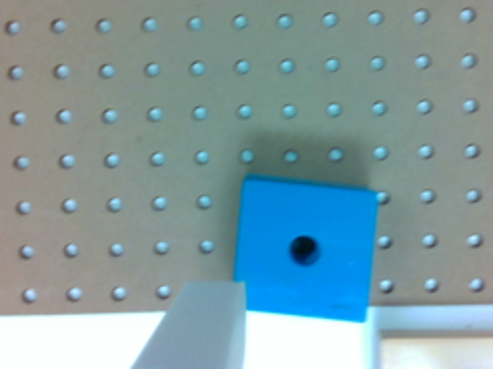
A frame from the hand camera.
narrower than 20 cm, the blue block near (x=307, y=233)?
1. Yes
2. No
1
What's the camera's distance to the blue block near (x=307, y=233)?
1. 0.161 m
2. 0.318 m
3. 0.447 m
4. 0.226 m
2
